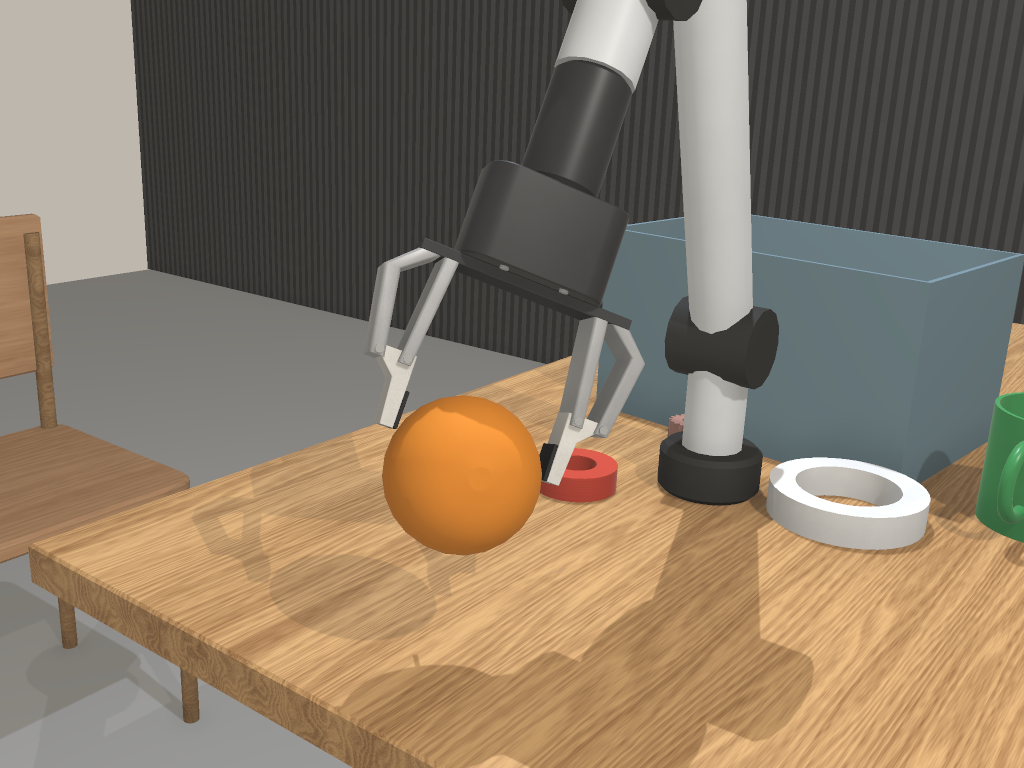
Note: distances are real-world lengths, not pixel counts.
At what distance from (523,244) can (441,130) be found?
3796 mm

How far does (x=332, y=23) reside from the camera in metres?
4.43

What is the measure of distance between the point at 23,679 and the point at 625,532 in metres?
1.65

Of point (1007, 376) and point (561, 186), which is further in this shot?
point (1007, 376)

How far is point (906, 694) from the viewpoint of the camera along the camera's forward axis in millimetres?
565

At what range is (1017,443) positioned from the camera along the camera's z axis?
746mm

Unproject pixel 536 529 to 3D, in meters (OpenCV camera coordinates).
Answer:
(0.017, 0.102, 0.744)

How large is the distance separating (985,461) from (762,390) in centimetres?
18.2

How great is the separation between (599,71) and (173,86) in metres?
5.04

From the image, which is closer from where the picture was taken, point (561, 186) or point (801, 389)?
point (561, 186)

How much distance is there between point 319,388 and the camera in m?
3.74

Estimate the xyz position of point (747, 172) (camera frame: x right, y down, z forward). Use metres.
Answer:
(0.159, -0.143, 0.715)

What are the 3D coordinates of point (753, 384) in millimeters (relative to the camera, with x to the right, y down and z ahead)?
(177, 0, 777)

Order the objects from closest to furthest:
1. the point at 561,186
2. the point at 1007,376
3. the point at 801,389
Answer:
the point at 561,186 < the point at 801,389 < the point at 1007,376

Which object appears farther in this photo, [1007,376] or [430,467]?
[1007,376]

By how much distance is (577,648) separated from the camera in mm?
596

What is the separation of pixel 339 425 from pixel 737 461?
2.69 metres

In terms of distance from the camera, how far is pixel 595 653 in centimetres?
59.2

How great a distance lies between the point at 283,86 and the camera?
4.69m

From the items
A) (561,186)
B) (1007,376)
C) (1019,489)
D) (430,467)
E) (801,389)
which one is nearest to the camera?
(430,467)

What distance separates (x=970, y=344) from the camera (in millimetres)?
866

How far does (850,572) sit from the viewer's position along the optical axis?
2.294ft

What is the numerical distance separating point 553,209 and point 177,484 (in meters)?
1.34
